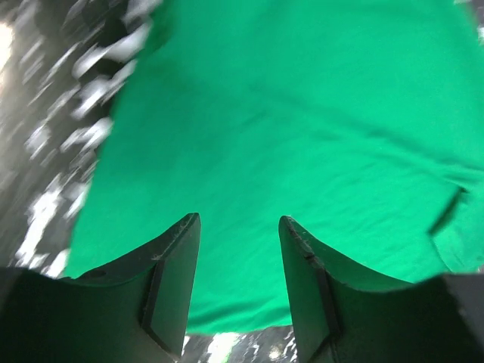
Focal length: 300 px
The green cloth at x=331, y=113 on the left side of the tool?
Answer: No
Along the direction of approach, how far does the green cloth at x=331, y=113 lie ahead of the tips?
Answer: Approximately 9.4 centimeters
